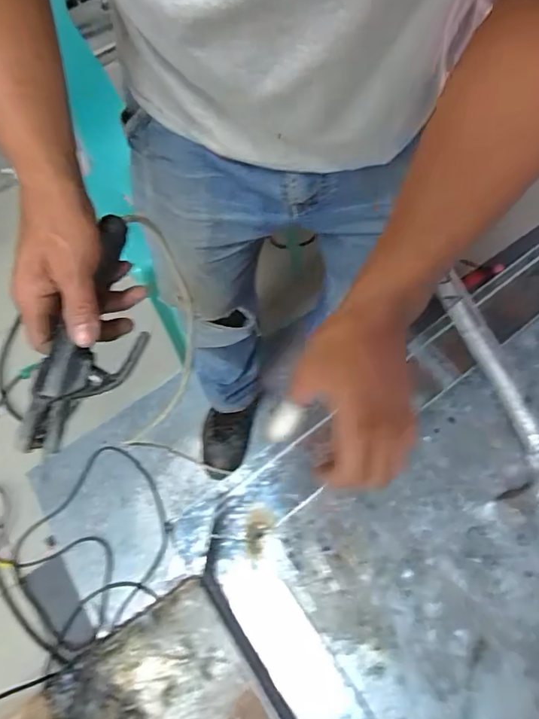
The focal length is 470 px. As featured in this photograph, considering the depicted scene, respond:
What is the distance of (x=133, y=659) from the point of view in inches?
16.53

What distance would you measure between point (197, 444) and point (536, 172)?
983 mm

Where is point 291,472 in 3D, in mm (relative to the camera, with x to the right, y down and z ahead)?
(22, 108, 462)

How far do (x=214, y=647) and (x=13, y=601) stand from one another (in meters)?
0.877

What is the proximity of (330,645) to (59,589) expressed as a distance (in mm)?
880

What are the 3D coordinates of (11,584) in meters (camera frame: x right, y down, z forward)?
(-0.563, 0.491, 1.087)

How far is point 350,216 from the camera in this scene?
0.549m

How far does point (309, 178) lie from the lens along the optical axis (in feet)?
1.662

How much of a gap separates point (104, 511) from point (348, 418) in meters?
0.968

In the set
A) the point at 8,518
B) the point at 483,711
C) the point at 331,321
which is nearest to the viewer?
the point at 331,321

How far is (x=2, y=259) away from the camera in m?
1.444

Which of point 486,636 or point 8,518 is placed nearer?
point 486,636

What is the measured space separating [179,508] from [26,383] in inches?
21.18

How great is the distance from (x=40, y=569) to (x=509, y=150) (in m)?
1.201

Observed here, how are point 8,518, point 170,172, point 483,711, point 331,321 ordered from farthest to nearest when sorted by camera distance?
point 8,518 > point 170,172 > point 483,711 > point 331,321

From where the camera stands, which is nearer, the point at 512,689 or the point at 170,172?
the point at 512,689

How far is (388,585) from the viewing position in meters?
0.419

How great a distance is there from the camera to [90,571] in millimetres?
1086

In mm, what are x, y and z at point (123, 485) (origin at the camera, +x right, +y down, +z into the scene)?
(-340, 295, 1143)

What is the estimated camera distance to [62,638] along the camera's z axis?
3.400 ft

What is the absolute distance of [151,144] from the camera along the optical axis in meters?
0.505

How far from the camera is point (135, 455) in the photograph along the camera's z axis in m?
1.156

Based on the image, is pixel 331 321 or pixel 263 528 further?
pixel 263 528
